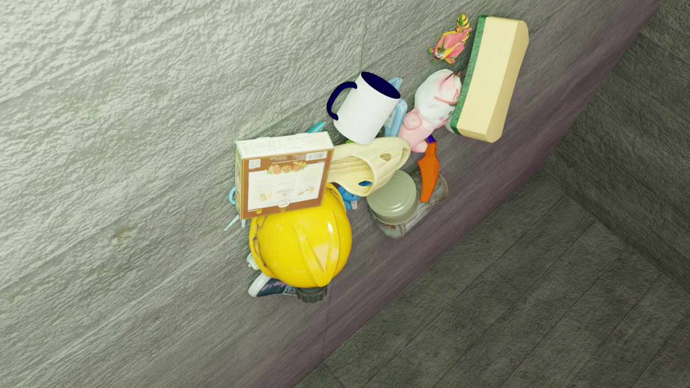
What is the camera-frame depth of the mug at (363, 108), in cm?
83.7
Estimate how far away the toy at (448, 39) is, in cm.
94.6
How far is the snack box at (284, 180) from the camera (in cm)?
78.4
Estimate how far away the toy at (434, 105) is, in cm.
105.6
